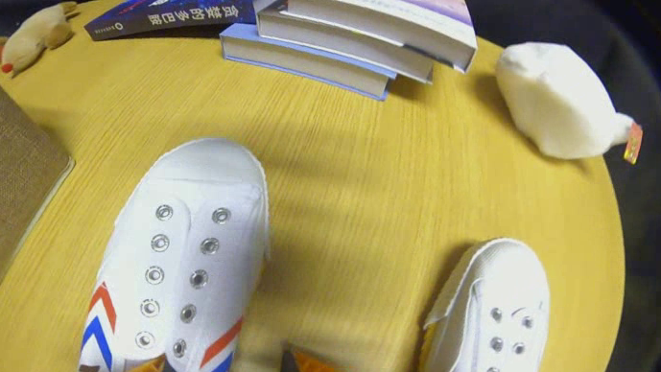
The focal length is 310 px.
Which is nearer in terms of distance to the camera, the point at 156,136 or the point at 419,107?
the point at 156,136

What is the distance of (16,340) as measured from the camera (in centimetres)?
10.4

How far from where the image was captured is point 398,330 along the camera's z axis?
165 millimetres

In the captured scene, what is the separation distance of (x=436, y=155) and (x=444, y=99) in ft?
0.345

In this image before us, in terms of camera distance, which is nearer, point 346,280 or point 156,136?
point 346,280

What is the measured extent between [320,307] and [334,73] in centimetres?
22.9

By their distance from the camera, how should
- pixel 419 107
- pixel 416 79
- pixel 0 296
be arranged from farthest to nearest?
pixel 419 107
pixel 416 79
pixel 0 296

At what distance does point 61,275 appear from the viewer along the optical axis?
14.3cm

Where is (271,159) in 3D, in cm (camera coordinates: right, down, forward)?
(-4.2, -2.2, 22.7)

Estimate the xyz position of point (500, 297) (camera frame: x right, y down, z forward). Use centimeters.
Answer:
(9.4, 5.8, 13.8)

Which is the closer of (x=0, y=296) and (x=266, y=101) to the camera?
(x=0, y=296)

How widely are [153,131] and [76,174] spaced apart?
7.7 cm

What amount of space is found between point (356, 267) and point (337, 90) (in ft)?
0.628

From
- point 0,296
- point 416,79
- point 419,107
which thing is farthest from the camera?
point 419,107

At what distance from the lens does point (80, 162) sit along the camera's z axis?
0.201 meters

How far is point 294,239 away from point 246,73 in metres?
0.201

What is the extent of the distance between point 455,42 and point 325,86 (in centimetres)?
13.6

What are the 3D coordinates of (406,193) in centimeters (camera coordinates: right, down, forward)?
(5.6, 0.4, 22.8)

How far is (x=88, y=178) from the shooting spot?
7.60 inches

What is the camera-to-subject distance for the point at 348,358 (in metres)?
0.150

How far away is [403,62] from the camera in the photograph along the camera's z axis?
252mm

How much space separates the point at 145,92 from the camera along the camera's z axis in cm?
25.8

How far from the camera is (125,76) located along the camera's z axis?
0.271 meters
